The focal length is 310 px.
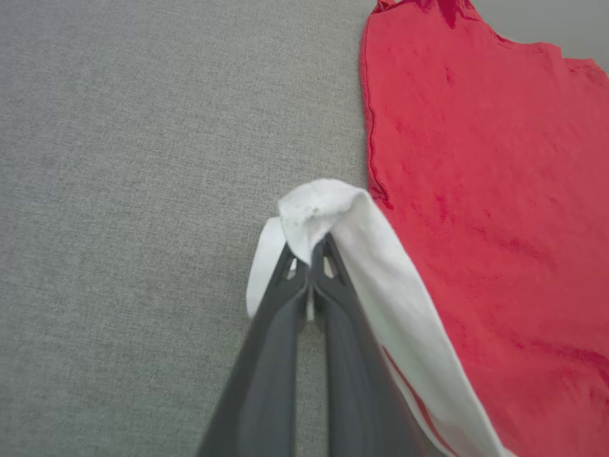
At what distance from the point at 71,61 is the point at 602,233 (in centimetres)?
40.2

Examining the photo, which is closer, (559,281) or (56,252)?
(56,252)

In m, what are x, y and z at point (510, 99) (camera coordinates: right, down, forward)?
(0.190, -0.119, 0.279)

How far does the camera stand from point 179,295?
0.15 metres

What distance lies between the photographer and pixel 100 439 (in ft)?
0.44

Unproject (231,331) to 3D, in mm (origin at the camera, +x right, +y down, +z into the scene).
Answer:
(-36, 51, 155)

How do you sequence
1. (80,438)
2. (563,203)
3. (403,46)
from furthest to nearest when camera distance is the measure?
(403,46) > (563,203) > (80,438)

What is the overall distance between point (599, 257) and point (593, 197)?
5.6 cm

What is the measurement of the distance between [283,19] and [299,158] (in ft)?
0.51

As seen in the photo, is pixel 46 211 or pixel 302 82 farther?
pixel 302 82

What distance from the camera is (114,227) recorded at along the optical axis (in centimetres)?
16.0

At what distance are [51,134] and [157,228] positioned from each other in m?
0.09

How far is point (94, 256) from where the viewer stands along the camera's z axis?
153mm

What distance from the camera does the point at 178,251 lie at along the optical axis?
0.532ft

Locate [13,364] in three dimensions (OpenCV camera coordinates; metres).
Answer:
(-0.131, 0.061, 0.132)

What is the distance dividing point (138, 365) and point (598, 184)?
0.35 metres

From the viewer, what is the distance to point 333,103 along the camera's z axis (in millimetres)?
227

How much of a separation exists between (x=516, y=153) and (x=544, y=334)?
0.14 m

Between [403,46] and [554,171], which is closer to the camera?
[554,171]

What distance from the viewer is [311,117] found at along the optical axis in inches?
8.53

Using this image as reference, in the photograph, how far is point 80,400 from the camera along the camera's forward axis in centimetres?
13.5

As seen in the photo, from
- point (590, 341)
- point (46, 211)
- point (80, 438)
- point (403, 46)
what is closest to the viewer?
point (80, 438)

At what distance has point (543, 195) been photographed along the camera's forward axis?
23.0cm
